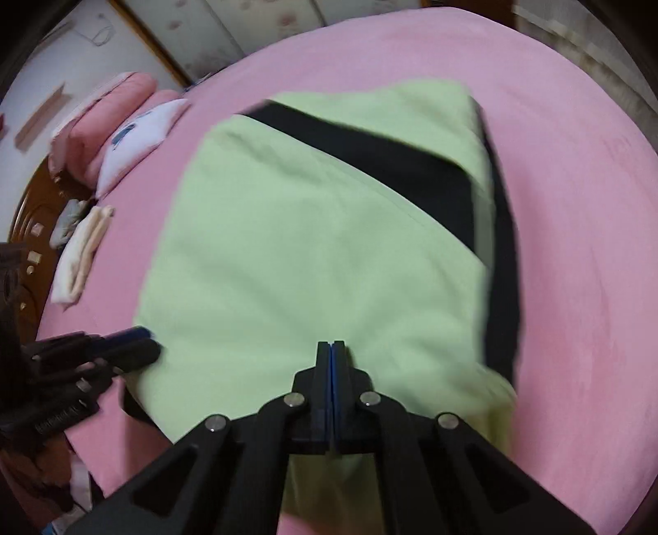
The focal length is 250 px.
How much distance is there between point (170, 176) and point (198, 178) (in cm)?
21.2

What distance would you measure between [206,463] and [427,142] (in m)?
0.21

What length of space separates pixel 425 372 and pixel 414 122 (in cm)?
18.4

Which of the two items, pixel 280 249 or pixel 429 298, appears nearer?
pixel 429 298

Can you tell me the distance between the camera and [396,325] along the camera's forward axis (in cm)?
11.7

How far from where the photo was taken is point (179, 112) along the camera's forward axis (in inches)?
27.55

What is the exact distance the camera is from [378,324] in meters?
0.12

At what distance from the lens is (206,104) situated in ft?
1.88

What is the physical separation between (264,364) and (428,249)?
109 millimetres

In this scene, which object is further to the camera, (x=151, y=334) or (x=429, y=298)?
(x=151, y=334)

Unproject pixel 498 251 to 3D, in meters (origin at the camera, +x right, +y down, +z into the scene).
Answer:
(0.090, -0.017, 0.112)

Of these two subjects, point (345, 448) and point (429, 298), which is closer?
point (345, 448)

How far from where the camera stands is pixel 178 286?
18.0 cm

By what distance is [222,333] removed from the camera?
0.491 feet

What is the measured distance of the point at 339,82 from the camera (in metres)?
0.27

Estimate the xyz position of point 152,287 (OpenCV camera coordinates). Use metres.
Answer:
(-0.167, 0.004, 0.194)

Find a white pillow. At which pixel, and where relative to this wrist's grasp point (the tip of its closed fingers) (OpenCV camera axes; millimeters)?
(139, 139), offset (-641, -517, 431)

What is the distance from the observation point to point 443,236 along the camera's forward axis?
0.410 ft

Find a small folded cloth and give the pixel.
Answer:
[82, 255]
